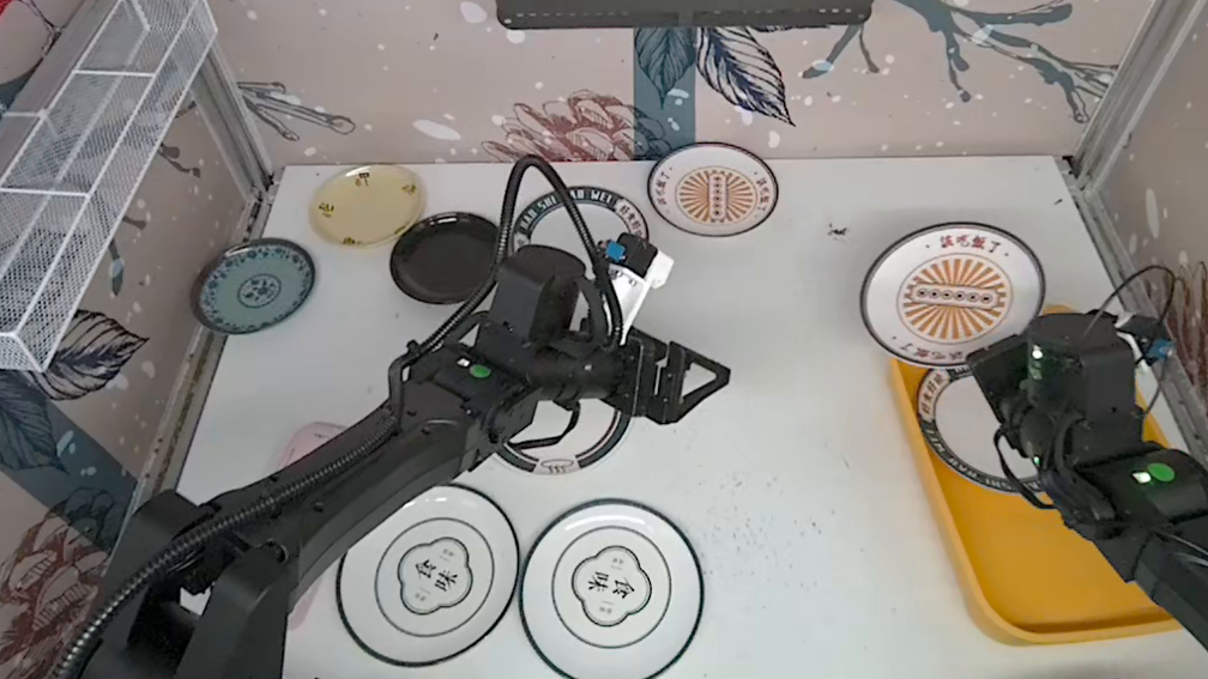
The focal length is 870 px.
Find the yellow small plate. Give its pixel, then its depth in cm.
(355, 204), 118.6 cm
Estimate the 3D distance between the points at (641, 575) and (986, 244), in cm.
48.8
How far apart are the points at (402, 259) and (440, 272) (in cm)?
5.3
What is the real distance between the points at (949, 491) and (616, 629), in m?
0.348
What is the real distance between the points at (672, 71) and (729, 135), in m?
0.135
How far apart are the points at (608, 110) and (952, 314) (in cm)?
54.5
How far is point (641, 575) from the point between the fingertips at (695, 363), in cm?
23.0
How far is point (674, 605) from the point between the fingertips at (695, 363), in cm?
24.3
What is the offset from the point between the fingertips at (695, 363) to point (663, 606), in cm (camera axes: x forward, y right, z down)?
3.3, -2.9, 23.9
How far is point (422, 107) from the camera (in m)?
1.196
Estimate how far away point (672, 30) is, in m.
1.116
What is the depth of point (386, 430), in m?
0.544
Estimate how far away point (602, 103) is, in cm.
120.1
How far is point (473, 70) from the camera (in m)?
1.141
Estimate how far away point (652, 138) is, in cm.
123.3
